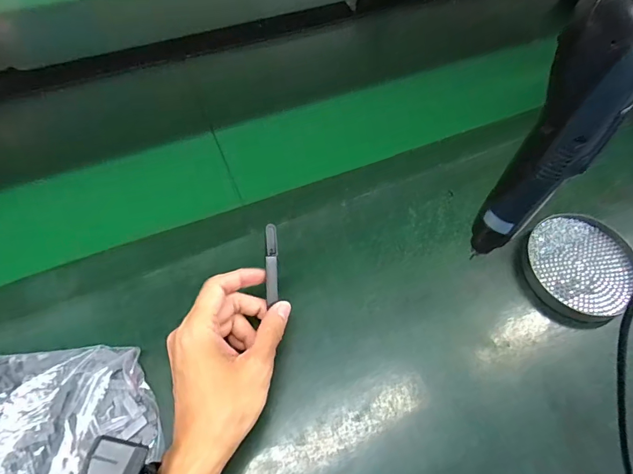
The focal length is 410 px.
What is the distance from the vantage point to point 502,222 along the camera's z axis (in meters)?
0.279

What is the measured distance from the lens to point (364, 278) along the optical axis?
0.410 m

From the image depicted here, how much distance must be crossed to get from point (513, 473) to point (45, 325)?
0.424 m

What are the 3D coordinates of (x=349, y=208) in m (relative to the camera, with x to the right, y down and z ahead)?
(0.037, -0.031, 0.448)

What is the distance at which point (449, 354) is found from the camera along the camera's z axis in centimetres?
37.1

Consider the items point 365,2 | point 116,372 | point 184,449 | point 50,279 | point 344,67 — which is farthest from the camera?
point 344,67

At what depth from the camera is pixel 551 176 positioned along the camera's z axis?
0.732ft

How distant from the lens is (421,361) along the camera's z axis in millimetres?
367

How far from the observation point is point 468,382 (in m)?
0.356

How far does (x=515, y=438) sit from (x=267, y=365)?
0.721ft

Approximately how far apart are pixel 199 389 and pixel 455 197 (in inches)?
12.85

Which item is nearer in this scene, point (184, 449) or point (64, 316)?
point (184, 449)

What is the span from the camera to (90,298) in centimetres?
39.8

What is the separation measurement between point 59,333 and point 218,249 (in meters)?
0.154

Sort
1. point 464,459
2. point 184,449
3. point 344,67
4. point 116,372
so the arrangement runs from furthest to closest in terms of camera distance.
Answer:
1. point 344,67
2. point 116,372
3. point 464,459
4. point 184,449

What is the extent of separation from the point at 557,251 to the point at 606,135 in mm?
247

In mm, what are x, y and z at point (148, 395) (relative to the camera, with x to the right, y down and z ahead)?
(-139, 134, 358)

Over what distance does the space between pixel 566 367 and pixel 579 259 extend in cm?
11.5

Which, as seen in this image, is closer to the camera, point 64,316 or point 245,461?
point 245,461

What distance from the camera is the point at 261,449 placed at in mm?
336

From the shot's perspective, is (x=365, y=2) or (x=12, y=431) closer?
(x=12, y=431)

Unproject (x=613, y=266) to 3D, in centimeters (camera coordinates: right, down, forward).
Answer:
(31.0, 3.0, 40.1)

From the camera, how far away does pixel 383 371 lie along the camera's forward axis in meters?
0.363
